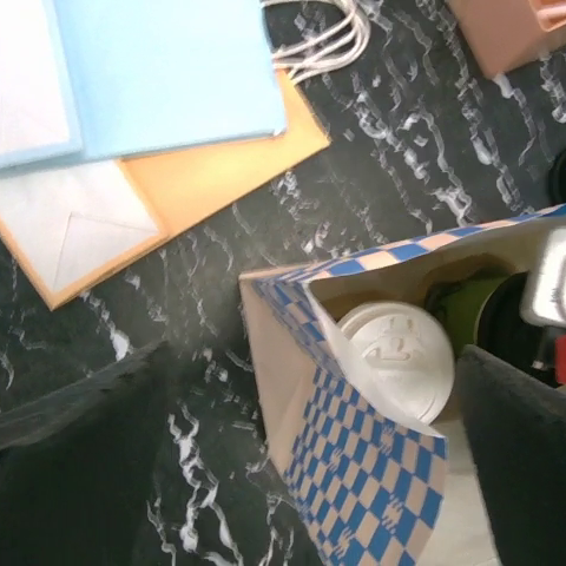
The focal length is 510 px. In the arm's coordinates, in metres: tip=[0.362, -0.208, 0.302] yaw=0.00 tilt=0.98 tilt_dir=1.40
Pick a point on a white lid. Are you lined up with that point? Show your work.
White lid: pixel (395, 333)
Spot straight below the gripper: (236, 337)
Offset right in the picture ≈ 0.092 m
Offset up in the picture ≈ 0.004 m
Picture right, in the arm's axes = (cos(yaw), sin(yaw)) = (cos(0.00), sin(0.00)) = (1.000, 0.000)
Picture up, in the arm's axes = (-sin(yaw), cos(yaw)) = (0.000, 1.000)
Move = offset right * picture right + offset up * picture up = 0.092 * (1.000, 0.000) + 0.004 * (0.000, 1.000) = (0.092, 0.004) m
Target = tip + move = (0.362, -0.208) + (0.092, 0.004) = (0.454, -0.204) m
Length of the move = sqrt(0.092^2 + 0.004^2) = 0.092 m
Lined up (within 0.02 m)? 0.092 >= 0.02, so no
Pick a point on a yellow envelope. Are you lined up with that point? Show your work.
Yellow envelope: pixel (170, 188)
Spot straight below the gripper: (236, 337)
Offset right in the picture ≈ -0.056 m
Offset up in the picture ≈ 0.122 m
Picture right, in the arm's axes = (cos(yaw), sin(yaw)) = (cos(0.00), sin(0.00)) = (1.000, 0.000)
Picture up, in the arm's axes = (-sin(yaw), cos(yaw)) = (0.000, 1.000)
Move = offset right * picture right + offset up * picture up = -0.056 * (1.000, 0.000) + 0.122 * (0.000, 1.000) = (-0.056, 0.122) m
Target = tip + move = (0.362, -0.208) + (-0.056, 0.122) = (0.306, -0.086) m
Length of the move = sqrt((-0.056)^2 + 0.122^2) = 0.134 m
Lined up (within 0.02 m)? 0.134 >= 0.02, so no
